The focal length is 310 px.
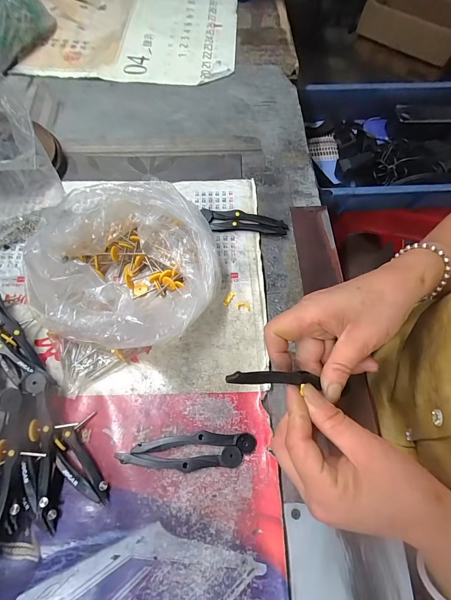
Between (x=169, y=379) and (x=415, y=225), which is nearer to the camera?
(x=169, y=379)

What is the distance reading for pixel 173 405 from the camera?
0.31 m

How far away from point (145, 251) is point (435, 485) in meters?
0.33

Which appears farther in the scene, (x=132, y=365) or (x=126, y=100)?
(x=126, y=100)

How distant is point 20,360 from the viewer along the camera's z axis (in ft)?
0.99

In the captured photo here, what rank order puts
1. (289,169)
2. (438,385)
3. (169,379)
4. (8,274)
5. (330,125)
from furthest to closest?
(330,125), (289,169), (8,274), (169,379), (438,385)

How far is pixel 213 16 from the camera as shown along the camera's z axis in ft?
1.87

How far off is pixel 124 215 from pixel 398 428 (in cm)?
37.5

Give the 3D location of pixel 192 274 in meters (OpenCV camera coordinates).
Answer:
(-0.033, -0.026, 0.316)

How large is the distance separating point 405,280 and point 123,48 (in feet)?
1.91

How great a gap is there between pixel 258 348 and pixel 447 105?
2.462ft

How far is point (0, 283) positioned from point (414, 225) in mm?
719

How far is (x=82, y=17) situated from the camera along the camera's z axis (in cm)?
54.9

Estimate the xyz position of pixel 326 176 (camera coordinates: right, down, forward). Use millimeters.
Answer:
(208, -254, 640)

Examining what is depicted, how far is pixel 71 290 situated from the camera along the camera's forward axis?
11.04 inches

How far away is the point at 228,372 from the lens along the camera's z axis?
1.057 ft

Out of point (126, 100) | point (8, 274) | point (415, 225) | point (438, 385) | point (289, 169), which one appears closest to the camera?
point (438, 385)

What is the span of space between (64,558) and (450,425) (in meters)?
0.32

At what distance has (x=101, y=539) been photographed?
0.26 meters

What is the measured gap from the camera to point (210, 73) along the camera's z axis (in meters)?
0.50

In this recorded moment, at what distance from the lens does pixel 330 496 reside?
197 millimetres

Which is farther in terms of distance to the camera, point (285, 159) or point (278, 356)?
point (285, 159)

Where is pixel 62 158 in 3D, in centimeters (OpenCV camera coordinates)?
(-22.0, -19.2, 42.1)
